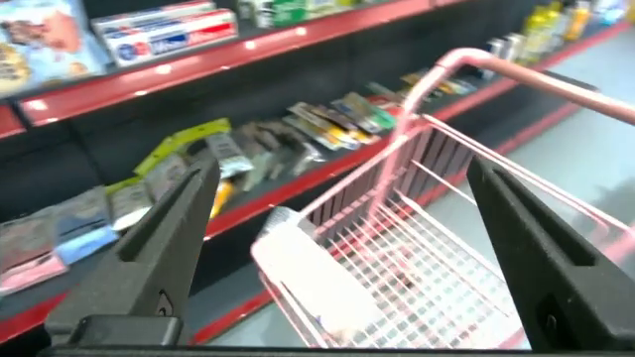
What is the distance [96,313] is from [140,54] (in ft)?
1.932

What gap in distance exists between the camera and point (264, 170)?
0.882 metres

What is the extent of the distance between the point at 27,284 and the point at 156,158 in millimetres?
396

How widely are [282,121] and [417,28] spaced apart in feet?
2.056

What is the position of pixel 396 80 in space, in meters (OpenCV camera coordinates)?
(0.332, -0.399, 1.256)

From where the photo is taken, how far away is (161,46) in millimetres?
554

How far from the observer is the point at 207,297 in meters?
1.081

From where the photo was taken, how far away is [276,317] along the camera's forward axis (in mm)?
1134

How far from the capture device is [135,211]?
0.814 metres

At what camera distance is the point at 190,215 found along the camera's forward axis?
98 mm

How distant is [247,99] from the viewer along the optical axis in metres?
0.994

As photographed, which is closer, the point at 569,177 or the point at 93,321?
the point at 93,321

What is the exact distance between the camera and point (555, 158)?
1.528 m

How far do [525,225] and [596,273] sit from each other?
19 mm

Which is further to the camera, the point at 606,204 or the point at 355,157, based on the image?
the point at 606,204

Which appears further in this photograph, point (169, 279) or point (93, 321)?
point (169, 279)

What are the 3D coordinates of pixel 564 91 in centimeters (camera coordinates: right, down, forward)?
(42.2, -15.3, 52.8)

